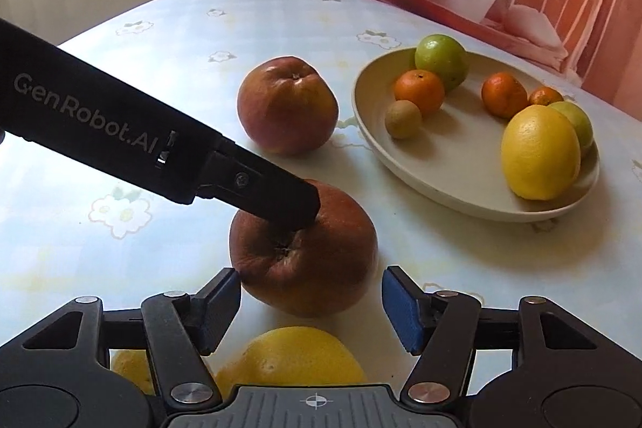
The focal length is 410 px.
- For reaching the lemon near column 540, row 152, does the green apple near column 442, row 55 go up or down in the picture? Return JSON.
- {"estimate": "down"}
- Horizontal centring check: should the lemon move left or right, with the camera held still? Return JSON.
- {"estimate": "left"}
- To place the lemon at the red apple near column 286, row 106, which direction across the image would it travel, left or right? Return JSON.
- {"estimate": "left"}
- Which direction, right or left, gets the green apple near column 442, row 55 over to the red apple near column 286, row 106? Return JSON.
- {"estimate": "left"}
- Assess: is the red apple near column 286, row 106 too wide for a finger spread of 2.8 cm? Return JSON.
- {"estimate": true}
